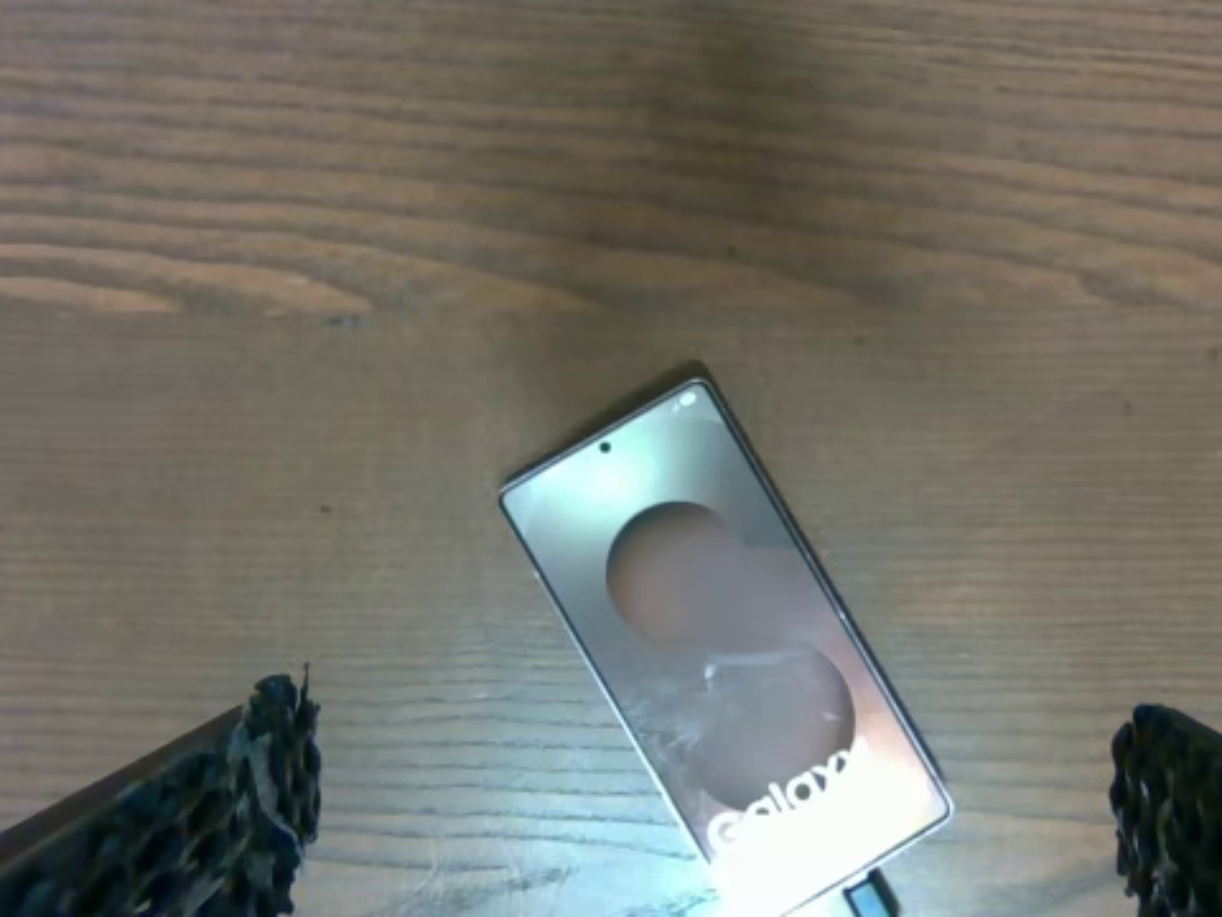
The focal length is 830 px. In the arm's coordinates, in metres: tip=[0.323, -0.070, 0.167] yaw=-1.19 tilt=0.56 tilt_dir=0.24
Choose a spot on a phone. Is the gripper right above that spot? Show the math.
Phone: pixel (696, 599)
Going straight down, the gripper lands at: (683, 616)
Offset right in the picture ≈ 0.003 m
Offset up in the picture ≈ 0.005 m
Picture right, in the arm's axes = (cos(yaw), sin(yaw)) = (cos(-1.19), sin(-1.19)) = (0.372, -0.928)
Picture up, in the arm's axes = (-sin(yaw), cos(yaw)) = (0.928, 0.372)
Move = offset right × picture right + offset up × picture up = 0.003 × (0.372, -0.928) + 0.005 × (0.928, 0.372) = (0.006, -0.001) m
New position = tip + move = (0.323, -0.070) + (0.006, -0.001) = (0.329, -0.071) m
Distance to move = √(0.006² + (-0.001)²) = 0.006 m
Lined up (within 0.02 m)? 0.006 < 0.02, so yes
